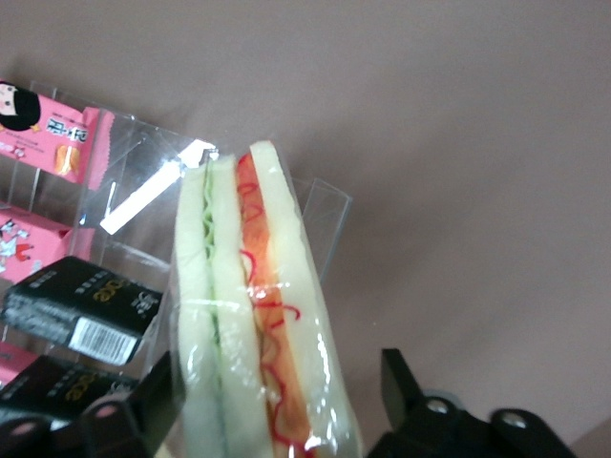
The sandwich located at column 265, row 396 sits 40 mm from the gripper's fingertips.
